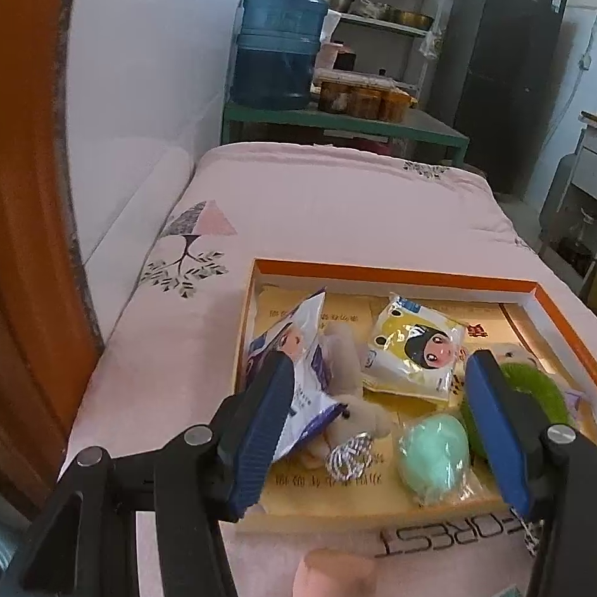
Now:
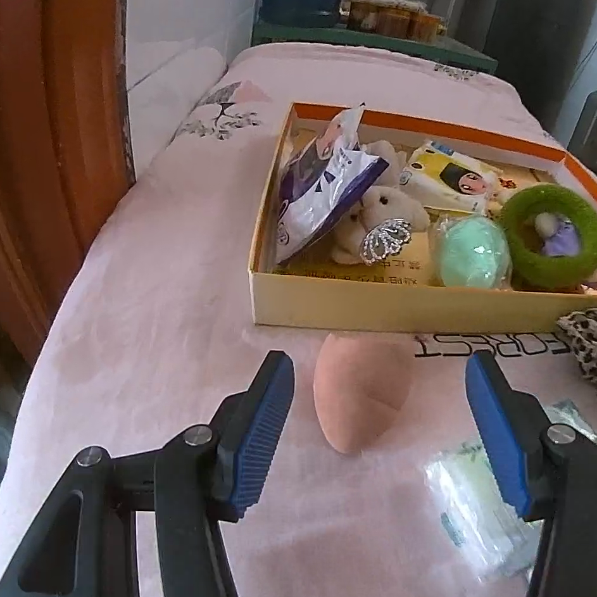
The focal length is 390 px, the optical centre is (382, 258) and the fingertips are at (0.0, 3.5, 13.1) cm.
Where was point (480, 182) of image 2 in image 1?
[446, 346]
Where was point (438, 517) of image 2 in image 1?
out of view
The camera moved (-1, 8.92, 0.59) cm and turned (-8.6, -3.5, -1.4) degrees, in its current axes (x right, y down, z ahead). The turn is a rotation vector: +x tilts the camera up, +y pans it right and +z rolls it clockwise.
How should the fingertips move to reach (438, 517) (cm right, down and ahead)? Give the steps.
In image 1: out of view, so can't triangulate
Estimated depth ~ 12.4 cm
Right of the camera ~ 2.1 cm
Down from the camera ~ 9.9 cm
From the fingertips = (right, down, depth) - fingertips = (2.1, 9.9, 12.4) - (0.0, 3.5, 13.1) = (2.1, 6.4, -0.7) cm
Between the fingers? no
